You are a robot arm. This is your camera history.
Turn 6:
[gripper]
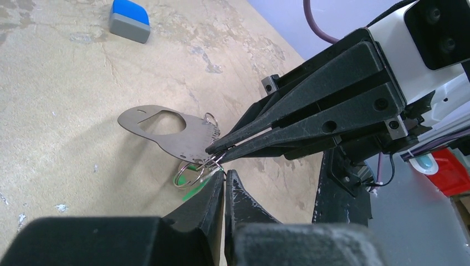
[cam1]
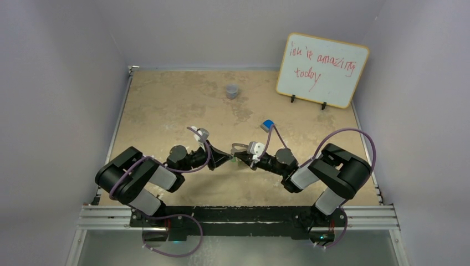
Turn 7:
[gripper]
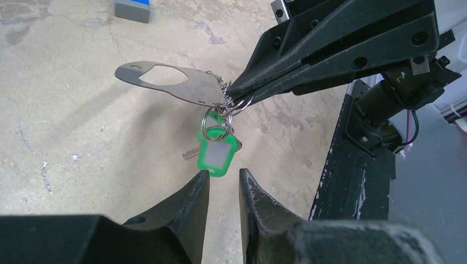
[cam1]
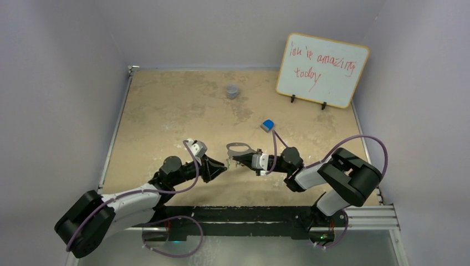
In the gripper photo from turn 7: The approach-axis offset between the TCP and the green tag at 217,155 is 0.8 cm.
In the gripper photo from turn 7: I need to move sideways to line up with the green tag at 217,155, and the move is 0.5 cm left.
